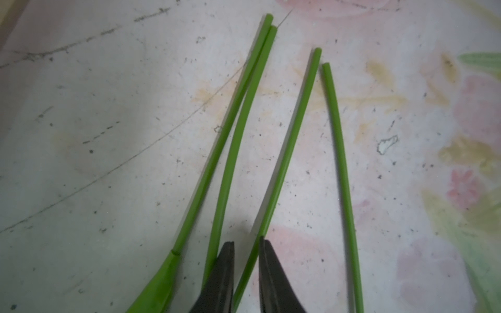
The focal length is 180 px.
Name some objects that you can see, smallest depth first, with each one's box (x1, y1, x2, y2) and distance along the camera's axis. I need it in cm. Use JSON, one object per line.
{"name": "green plastic stick", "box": [127, 14, 273, 313], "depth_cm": 9.5}
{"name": "green plastic stick", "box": [202, 26, 277, 288], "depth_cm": 10.3}
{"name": "green plastic stick", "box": [322, 63, 364, 313], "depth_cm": 11.5}

